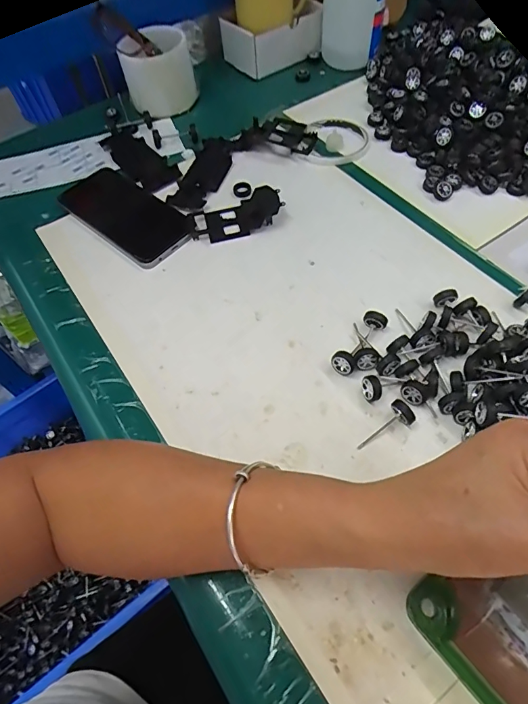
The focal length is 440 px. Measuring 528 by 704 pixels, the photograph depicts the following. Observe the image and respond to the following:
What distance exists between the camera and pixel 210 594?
277mm

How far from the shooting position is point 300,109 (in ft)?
1.880

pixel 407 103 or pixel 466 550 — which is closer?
pixel 466 550

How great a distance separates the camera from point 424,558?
19.5 cm

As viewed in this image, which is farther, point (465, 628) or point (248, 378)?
point (248, 378)

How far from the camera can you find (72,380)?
1.226ft

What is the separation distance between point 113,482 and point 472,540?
0.627 ft

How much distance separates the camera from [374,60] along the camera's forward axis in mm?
604

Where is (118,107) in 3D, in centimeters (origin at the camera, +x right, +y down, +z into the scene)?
(-18.8, -31.7, 57.0)

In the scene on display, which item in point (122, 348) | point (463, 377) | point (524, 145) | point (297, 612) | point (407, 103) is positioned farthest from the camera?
point (407, 103)

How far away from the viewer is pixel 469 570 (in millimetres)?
190

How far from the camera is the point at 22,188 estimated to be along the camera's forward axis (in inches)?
21.09

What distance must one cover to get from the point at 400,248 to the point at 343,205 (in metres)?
0.081

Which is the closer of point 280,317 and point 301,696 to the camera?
point 301,696

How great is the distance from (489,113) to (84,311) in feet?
1.536

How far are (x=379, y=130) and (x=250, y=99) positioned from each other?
183mm

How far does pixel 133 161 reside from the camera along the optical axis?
53.0cm

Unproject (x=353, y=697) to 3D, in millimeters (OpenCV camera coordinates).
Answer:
(51, 195, 248)

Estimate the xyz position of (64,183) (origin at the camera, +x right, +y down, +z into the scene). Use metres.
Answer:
(-0.237, -0.200, 0.522)

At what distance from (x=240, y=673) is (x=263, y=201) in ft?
1.321

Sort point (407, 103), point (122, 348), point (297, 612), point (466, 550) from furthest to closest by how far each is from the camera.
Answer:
1. point (407, 103)
2. point (122, 348)
3. point (297, 612)
4. point (466, 550)

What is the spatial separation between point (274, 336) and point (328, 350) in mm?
49

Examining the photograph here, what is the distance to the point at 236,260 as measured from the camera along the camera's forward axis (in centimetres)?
43.4
